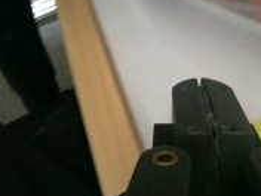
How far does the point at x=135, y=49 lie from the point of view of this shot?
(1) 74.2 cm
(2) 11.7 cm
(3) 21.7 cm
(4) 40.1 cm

(3) 21.7 cm

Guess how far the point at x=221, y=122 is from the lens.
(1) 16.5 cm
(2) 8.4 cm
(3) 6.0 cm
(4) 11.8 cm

(2) 8.4 cm

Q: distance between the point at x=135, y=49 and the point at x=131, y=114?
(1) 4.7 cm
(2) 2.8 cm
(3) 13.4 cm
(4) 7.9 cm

(1) 4.7 cm

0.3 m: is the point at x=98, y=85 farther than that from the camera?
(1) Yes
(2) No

(2) No

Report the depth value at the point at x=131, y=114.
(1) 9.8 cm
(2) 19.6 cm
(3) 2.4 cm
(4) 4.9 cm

(2) 19.6 cm

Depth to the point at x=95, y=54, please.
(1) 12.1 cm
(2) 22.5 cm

(2) 22.5 cm

